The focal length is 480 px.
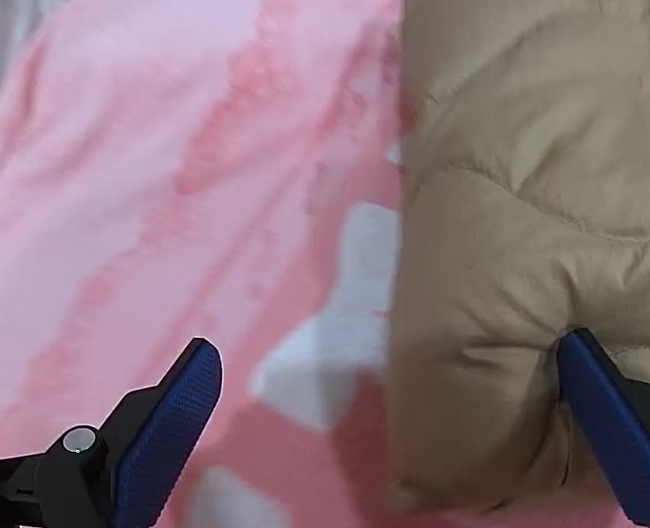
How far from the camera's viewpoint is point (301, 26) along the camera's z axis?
0.999 feet

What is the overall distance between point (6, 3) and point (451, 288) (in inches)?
18.74

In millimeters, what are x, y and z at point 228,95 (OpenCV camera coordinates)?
(-66, -109, 298)

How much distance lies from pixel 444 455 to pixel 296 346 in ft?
0.319

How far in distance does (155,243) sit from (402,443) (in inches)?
7.73

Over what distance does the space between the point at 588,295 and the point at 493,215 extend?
0.108 ft

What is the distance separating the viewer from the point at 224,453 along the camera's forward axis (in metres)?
0.184

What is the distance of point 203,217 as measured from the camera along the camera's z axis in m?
0.279

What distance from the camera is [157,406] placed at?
0.089 m

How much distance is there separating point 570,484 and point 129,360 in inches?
7.85

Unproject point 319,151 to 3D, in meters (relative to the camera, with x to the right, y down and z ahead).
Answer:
(-0.004, -0.069, 0.290)

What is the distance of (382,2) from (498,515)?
353 mm

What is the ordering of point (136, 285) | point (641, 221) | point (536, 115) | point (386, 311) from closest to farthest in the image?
1. point (641, 221)
2. point (536, 115)
3. point (386, 311)
4. point (136, 285)

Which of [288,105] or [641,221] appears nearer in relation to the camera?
[641,221]

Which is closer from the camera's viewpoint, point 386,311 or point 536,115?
point 536,115

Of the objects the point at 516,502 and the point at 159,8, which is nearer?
the point at 516,502

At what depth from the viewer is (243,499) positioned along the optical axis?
0.558 ft

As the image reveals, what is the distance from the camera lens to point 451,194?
0.133 meters

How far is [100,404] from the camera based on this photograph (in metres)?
0.210

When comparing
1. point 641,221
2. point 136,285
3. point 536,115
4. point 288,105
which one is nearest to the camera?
point 641,221

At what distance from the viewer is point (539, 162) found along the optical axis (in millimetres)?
120

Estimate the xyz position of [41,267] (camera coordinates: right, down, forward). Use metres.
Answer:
(-0.189, 0.008, 0.278)

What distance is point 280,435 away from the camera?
18.5cm
